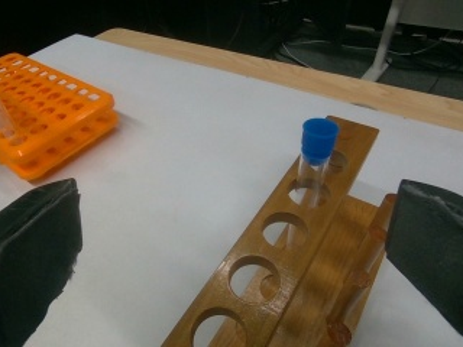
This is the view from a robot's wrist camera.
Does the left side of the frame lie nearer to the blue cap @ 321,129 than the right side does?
no

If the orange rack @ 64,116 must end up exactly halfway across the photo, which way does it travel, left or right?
right

